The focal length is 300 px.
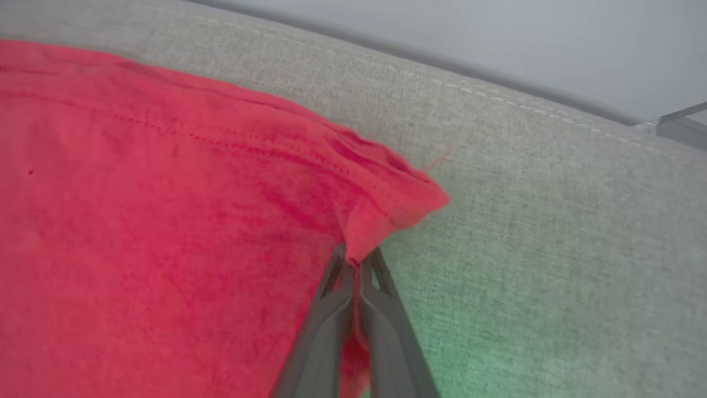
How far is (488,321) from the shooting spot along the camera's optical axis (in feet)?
0.453

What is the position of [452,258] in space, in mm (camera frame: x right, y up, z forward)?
(47, -28, 142)

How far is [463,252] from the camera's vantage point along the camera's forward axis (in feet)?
0.471

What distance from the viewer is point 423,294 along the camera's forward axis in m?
0.139

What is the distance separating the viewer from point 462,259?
0.471ft

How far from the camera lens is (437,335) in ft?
0.445

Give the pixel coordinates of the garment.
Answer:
(112, 235)

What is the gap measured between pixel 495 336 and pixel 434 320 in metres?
0.028

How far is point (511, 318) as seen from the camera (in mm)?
138

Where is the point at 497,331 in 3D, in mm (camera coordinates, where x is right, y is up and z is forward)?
(65, -60, 135)

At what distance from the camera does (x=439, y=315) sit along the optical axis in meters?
0.138

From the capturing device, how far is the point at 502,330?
0.445 feet
